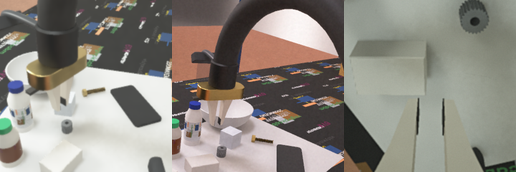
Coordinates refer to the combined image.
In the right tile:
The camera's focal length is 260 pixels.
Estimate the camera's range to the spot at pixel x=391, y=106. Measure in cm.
Looks like 31.2 centimeters.
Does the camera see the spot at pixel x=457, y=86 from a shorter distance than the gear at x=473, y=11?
No
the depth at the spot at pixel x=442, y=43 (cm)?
Roughly 25.5 centimeters.
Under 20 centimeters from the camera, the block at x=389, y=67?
No
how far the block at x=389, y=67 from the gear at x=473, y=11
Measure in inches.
Best guess: 3.6 inches.
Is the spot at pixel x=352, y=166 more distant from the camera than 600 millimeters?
Yes
